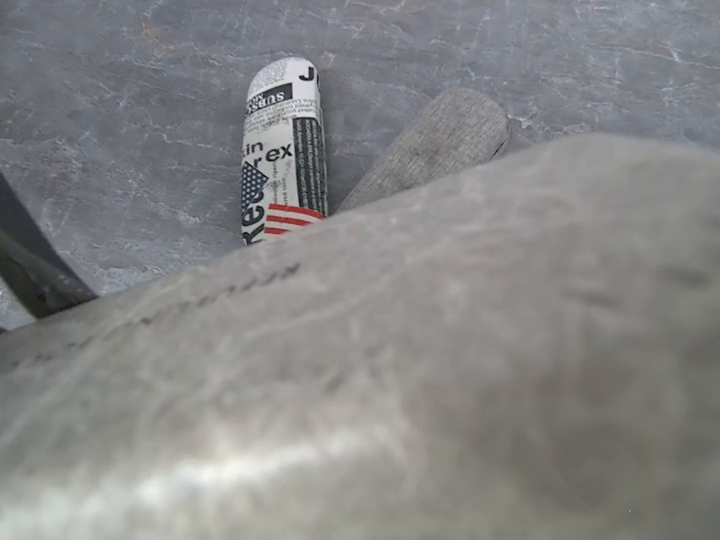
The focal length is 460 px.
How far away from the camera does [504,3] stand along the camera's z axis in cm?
40.8

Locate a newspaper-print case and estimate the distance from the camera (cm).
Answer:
(286,152), 32.7 cm

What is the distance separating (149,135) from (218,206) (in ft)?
0.321

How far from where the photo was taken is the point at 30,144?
0.398m

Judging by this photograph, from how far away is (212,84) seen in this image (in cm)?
40.3

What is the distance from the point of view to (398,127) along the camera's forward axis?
0.369m

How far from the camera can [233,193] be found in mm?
360

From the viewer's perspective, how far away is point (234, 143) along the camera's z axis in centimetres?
37.7

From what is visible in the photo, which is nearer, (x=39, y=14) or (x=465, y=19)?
(x=465, y=19)

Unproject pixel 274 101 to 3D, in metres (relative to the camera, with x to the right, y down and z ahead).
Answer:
(-0.065, -0.119, 0.343)

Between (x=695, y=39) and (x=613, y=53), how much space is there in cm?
6.7

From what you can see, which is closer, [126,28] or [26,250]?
[26,250]

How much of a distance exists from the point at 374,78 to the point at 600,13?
8.02 inches

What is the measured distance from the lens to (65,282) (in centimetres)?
10.4

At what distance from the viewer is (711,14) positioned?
1.252ft

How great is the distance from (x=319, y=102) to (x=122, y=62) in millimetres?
211

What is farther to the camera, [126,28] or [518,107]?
[126,28]

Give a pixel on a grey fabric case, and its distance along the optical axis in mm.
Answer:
(432,147), 317 mm

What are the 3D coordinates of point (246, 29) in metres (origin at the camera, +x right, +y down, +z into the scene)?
(-0.107, -0.210, 0.424)
